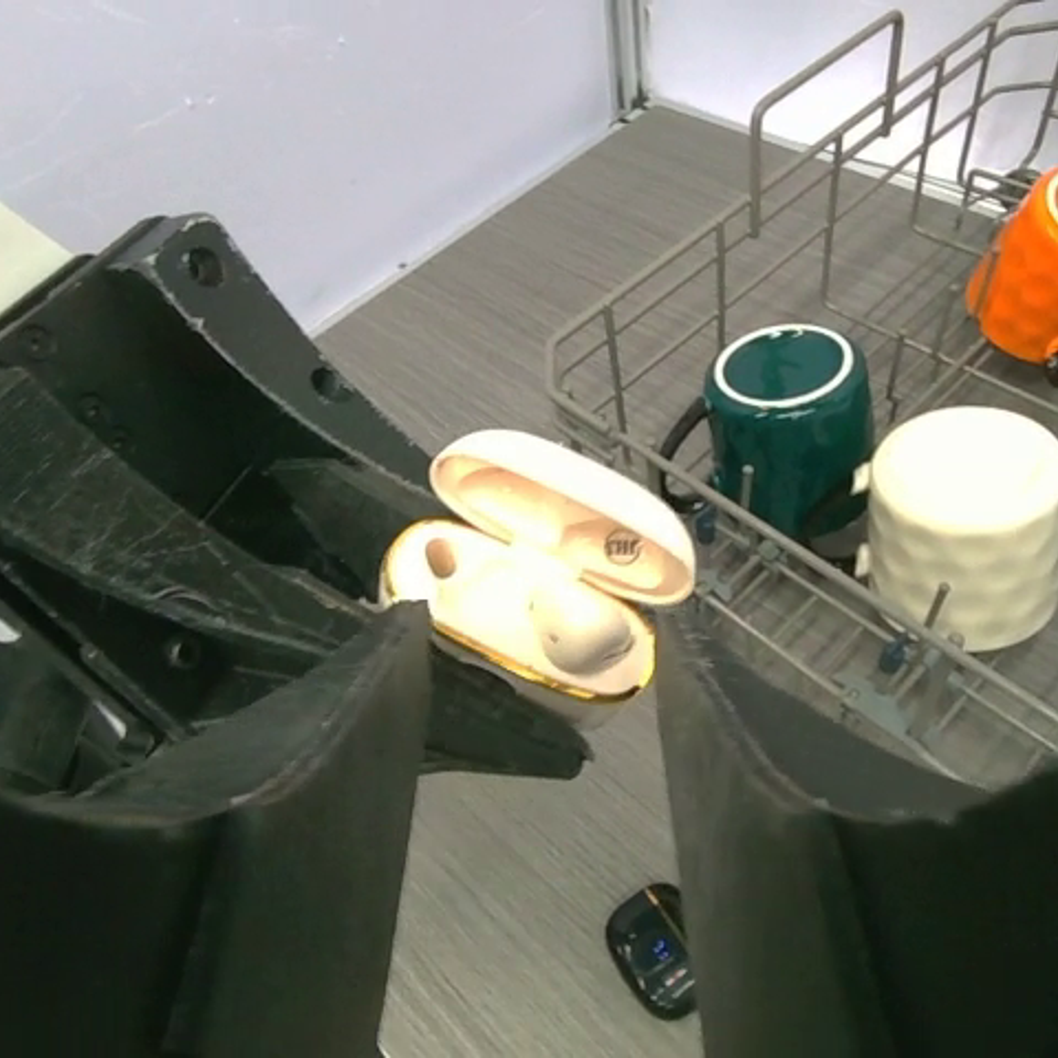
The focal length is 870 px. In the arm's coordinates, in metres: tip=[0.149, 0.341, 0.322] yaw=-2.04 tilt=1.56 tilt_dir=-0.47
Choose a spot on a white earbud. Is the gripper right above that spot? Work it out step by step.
White earbud: pixel (583, 629)
Where the gripper would land: (538, 632)
Gap right in the image ~ 0.008 m
Gap up in the image ~ 0.000 m
Image right, in the arm's axes = (cos(yaw), sin(yaw)) = (cos(-2.04), sin(-2.04)) = (-0.452, -0.892)
Image up, in the arm's axes = (-sin(yaw), cos(yaw)) = (0.892, -0.452)
Move = gap right * image right + gap up * image up = 0.008 * (-0.452, -0.892) + 0.000 * (0.892, -0.452) = (-0.004, -0.007) m
Target = tip + move = (0.149, 0.341) + (-0.004, -0.007) = (0.145, 0.334) m
Distance to move = sqrt((-0.004)**2 + (-0.007)**2) = 0.008 m
Lined up (within 0.02 m)? 0.008 < 0.02, so yes
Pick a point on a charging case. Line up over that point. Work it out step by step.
Charging case: pixel (543, 512)
Where the gripper would land: (538, 632)
Gap right in the image ~ 0.002 m
Gap up in the image ~ 0.020 m
Image right, in the arm's axes = (cos(yaw), sin(yaw)) = (cos(-2.04), sin(-2.04)) = (-0.452, -0.892)
Image up, in the arm's axes = (-sin(yaw), cos(yaw)) = (0.892, -0.452)
Move = gap right * image right + gap up * image up = 0.002 * (-0.452, -0.892) + 0.020 * (0.892, -0.452) = (0.017, -0.011) m
Target = tip + move = (0.149, 0.341) + (0.017, -0.011) = (0.166, 0.330) m
Distance to move = sqrt(0.017**2 + (-0.011)**2) = 0.02025 m
Lined up already (within 0.02 m)? 0.02025 >= 0.02, so no
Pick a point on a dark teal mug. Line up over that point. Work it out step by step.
Dark teal mug: pixel (783, 406)
Where the gripper would land: (538, 632)
Gap right in the image ~ 0.086 m
Gap up in the image ~ 0.225 m
Image right, in the arm's axes = (cos(yaw), sin(yaw)) = (cos(-2.04), sin(-2.04)) = (-0.452, -0.892)
Image up, in the arm's axes = (-sin(yaw), cos(yaw)) = (0.892, -0.452)
Move = gap right * image right + gap up * image up = 0.086 * (-0.452, -0.892) + 0.225 * (0.892, -0.452) = (0.162, -0.178) m
Target = tip + move = (0.149, 0.341) + (0.162, -0.178) = (0.311, 0.163) m
Distance to move = sqrt(0.162**2 + (-0.178)**2) = 0.241 m
Lined up already (within 0.02 m)? 0.241 >= 0.02, so no
